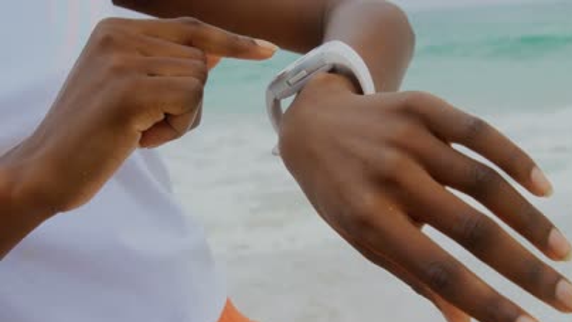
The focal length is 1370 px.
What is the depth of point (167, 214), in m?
0.817
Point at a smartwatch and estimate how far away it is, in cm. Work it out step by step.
Pixel: (313, 67)
Edge pixels: (266, 97), (360, 57)
Size in pixels = sqrt((360 - 266)^2 + (97 - 57)^2) = 102 px
Real size ≈ 5.4 cm
Distance = focal length * real size / size in pixels = 1370 * 5.4 / 102 = 72.5 cm
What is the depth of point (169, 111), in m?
0.649
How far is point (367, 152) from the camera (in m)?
0.621
